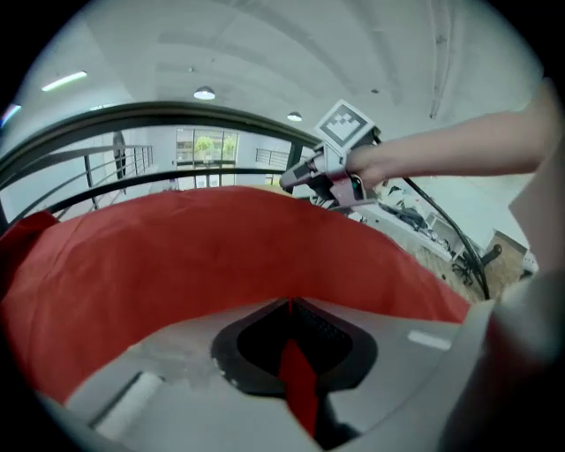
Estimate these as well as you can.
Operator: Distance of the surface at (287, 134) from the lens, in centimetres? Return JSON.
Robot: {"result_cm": 55.5}
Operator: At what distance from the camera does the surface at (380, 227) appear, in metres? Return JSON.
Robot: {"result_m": 0.492}
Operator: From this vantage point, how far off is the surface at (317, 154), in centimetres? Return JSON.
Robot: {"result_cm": 20.2}
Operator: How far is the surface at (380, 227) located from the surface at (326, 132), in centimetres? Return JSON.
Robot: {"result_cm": 48.4}
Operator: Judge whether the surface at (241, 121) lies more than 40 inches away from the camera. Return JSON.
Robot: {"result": false}
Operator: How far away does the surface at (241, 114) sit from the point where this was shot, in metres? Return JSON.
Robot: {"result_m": 0.379}
